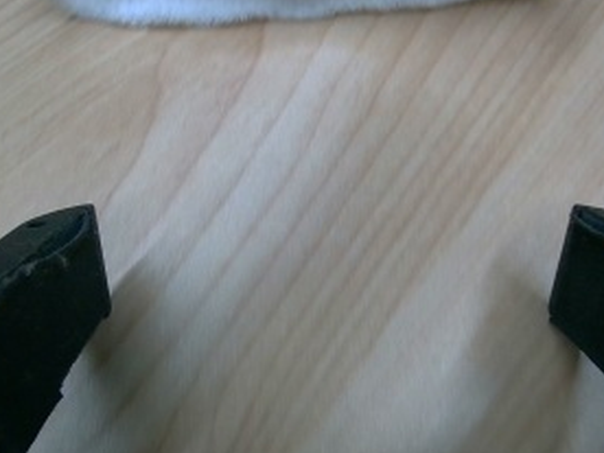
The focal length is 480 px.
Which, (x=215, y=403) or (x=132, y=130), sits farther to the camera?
(x=132, y=130)

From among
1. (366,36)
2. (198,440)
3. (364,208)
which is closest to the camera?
(198,440)

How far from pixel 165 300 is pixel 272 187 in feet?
0.111

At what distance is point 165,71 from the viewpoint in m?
0.121

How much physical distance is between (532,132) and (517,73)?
1.8 centimetres

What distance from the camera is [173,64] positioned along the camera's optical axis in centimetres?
12.1

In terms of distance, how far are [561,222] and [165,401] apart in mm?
91

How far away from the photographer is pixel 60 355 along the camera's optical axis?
7.0 cm

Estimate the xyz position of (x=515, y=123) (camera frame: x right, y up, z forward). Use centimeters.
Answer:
(5.1, 2.5, 11.6)

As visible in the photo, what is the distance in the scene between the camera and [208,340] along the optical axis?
9.3 centimetres

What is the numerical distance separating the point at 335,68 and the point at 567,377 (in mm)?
87

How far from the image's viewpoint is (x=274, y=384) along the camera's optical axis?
0.090 meters

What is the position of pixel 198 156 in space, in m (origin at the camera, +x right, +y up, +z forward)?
(-0.024, 0.016, 0.110)

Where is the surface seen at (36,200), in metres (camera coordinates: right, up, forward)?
(-0.059, 0.006, 0.105)

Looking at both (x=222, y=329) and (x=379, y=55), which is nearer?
(x=222, y=329)

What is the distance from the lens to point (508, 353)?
9.3 centimetres

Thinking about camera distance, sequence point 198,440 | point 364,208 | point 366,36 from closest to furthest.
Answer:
point 198,440
point 364,208
point 366,36

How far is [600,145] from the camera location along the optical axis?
11.3 cm

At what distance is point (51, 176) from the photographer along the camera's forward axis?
4.23 inches

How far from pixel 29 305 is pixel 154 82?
0.073 metres

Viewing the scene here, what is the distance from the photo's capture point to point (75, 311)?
74 mm

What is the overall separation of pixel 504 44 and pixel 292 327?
0.093 m
